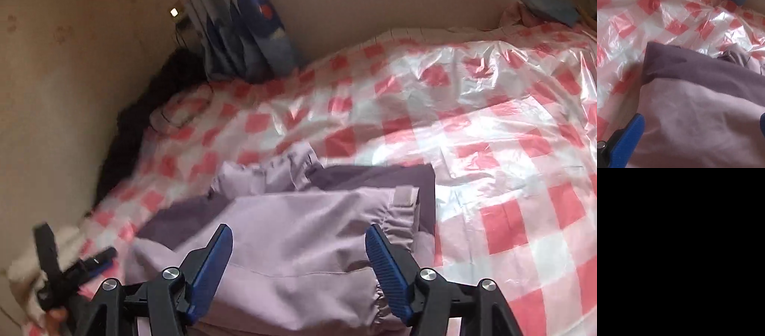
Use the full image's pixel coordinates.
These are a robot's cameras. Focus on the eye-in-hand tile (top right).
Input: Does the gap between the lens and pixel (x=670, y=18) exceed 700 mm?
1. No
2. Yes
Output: 1. No
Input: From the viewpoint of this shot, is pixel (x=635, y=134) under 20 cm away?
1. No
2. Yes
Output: 2. Yes
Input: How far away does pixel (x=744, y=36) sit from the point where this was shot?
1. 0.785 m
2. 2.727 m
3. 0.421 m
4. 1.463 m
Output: 3. 0.421 m
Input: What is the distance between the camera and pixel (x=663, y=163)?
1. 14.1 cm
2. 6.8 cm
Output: 1. 14.1 cm
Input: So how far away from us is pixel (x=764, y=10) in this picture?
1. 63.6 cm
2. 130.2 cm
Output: 1. 63.6 cm
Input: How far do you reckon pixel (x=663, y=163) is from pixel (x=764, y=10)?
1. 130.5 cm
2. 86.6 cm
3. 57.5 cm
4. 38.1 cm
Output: 2. 86.6 cm
